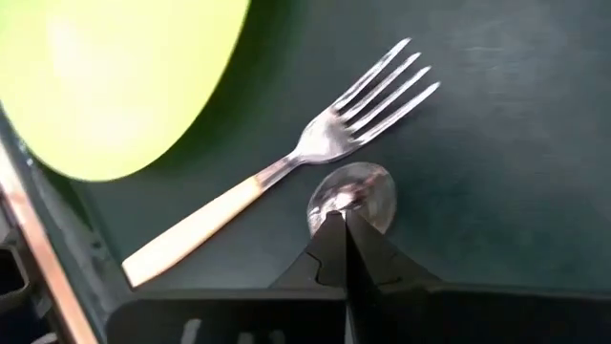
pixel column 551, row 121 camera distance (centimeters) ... 11
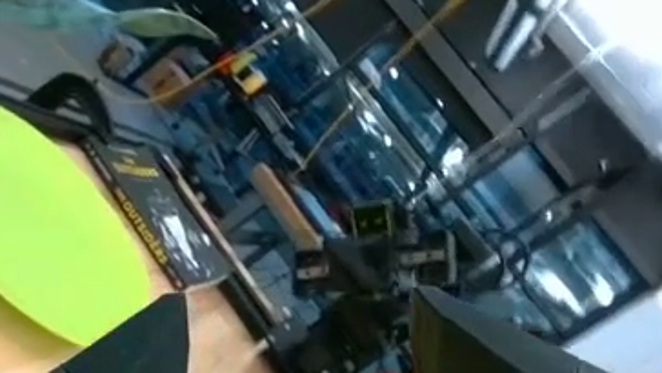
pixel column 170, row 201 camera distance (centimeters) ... 75
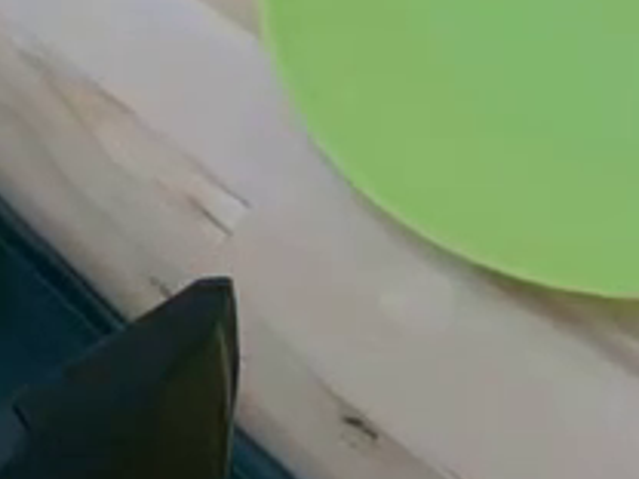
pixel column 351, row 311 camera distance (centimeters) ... 28
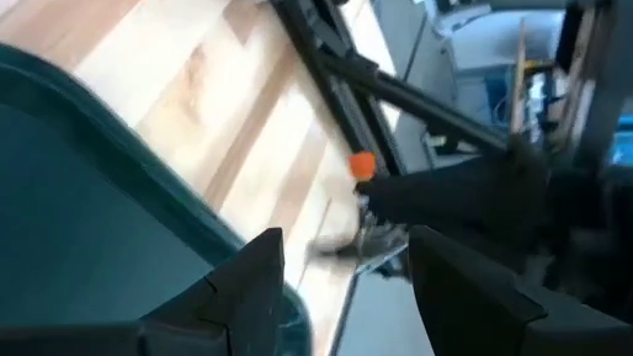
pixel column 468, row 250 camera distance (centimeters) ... 9
